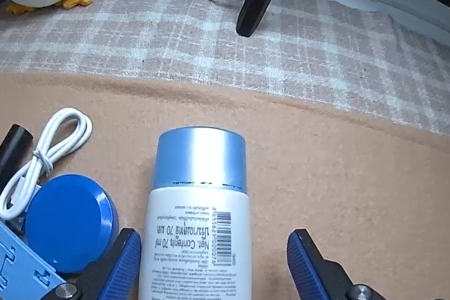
Q1. Turning the camera which way, right or left, would succeed in moving the light blue phone stand at x=9, y=265 toward the centre of the frame?
A1. Left

Q2. Which direction, left or right, would you tug the light blue phone stand at x=9, y=265 to get it nearer the middle of the image?
A2. Right

